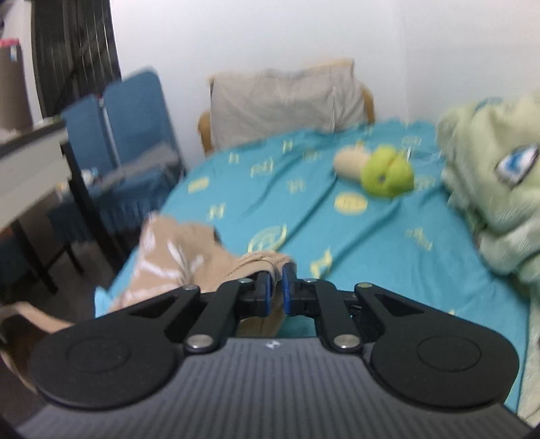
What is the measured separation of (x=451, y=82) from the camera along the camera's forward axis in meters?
0.745

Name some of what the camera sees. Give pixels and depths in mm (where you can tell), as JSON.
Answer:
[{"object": "tan garment", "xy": [176, 257]}, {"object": "green plush toy", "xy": [386, 176], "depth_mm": 466}, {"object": "pale green blanket", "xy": [500, 189]}]

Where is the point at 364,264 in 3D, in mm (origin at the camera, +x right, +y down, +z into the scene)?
(123, 76, 322)

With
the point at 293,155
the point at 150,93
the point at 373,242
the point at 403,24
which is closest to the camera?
the point at 373,242

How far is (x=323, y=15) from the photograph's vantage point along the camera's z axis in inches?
37.99

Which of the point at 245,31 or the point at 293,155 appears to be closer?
the point at 293,155

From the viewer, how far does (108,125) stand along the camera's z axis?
47.72 inches

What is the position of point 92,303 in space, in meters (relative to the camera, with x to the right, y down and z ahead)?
(-0.874, 0.453, 0.904)

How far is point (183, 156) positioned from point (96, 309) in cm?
111.6

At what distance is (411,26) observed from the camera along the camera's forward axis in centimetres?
83.1

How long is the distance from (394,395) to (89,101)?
5.576ft

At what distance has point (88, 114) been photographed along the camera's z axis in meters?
1.118

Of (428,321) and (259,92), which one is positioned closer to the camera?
(428,321)

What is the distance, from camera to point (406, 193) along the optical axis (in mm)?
476

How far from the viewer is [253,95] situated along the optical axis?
0.983m

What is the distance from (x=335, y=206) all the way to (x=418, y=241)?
17.6 cm

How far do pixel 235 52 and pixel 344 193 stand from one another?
98.1 cm

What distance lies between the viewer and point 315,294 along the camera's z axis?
0.297 feet
